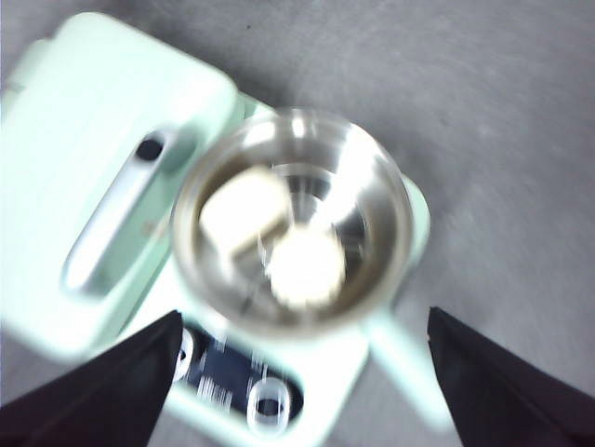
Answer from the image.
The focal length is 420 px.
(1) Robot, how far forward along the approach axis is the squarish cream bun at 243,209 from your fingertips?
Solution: About 16.0 cm.
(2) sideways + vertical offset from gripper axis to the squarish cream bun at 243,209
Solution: 4.2 cm to the left and 2.2 cm down.
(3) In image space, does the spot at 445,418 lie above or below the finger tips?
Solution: Below.
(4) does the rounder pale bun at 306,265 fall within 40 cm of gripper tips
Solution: Yes.
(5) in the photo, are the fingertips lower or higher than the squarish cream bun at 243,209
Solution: Lower.
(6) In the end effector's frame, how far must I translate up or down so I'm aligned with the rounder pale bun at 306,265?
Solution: 5.9 cm down.
